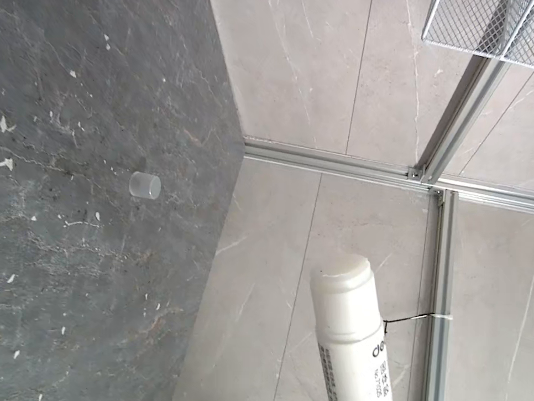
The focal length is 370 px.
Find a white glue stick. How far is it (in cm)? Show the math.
Position in the image: (352, 345)
Edge pixels: (322, 365), (386, 354)
Size in pixels = √((386 − 322)² + (365 − 354)²) = 65 px
Real size ≈ 2.3 cm
Depth = focal length × real size ÷ size in pixels = 370 × 2.3 ÷ 65 = 13.1 cm
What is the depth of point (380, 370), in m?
0.133
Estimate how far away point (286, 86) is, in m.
0.691
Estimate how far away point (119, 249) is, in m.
0.414
